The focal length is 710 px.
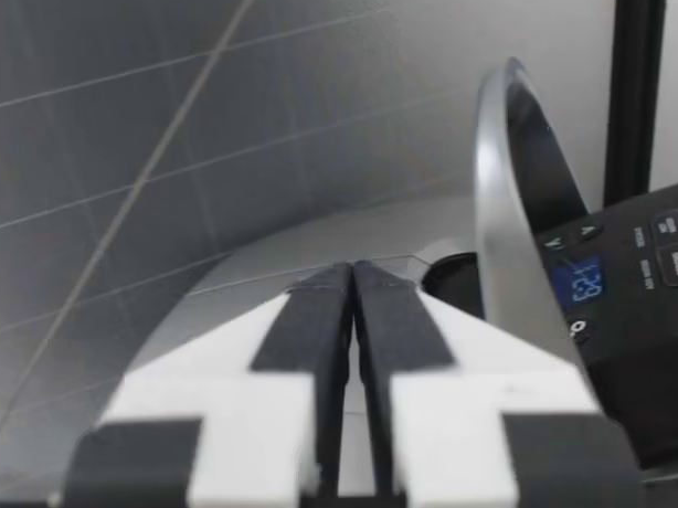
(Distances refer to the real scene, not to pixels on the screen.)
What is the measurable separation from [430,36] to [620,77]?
12.1cm

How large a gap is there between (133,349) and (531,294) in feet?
0.777

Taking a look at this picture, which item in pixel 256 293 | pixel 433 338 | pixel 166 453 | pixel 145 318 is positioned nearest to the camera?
pixel 166 453

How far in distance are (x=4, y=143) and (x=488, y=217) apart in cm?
21.0

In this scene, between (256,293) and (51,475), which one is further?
(51,475)

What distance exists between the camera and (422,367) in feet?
0.233

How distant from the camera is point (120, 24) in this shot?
0.283 meters

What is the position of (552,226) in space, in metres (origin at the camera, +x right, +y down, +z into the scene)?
(0.079, -0.010, 0.259)

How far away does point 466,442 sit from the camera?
58 millimetres

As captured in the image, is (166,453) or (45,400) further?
(45,400)

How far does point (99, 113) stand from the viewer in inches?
11.58

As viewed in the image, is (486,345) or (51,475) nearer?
(486,345)

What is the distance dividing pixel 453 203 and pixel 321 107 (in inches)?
3.05

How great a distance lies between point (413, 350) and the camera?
76 mm

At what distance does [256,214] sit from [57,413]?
0.449 feet

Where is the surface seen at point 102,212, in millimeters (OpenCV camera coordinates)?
(-104, -18, 313)

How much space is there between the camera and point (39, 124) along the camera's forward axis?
0.287 meters

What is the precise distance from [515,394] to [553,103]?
1.160 ft

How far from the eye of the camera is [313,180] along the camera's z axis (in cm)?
34.9

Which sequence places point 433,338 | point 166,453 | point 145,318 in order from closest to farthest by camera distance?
point 166,453 < point 433,338 < point 145,318

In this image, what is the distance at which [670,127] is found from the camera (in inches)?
16.38

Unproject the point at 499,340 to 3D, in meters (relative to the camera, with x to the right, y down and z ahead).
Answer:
(0.018, 0.010, 0.078)

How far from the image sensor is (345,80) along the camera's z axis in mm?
333
